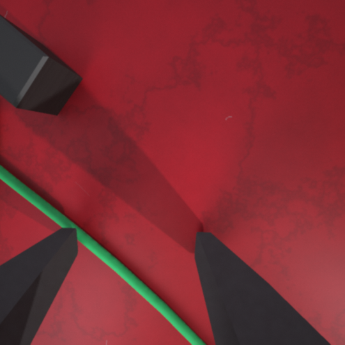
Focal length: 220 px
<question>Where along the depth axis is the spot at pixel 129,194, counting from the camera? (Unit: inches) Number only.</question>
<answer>5.1</answer>
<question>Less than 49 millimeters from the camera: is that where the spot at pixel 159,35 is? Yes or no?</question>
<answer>No</answer>
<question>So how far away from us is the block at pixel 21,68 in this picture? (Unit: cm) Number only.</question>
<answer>8.4</answer>
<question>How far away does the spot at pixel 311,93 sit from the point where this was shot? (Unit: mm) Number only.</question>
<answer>119</answer>
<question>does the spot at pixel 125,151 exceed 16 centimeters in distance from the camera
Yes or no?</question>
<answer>No</answer>
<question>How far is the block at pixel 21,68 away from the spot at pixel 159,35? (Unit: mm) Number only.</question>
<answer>70</answer>
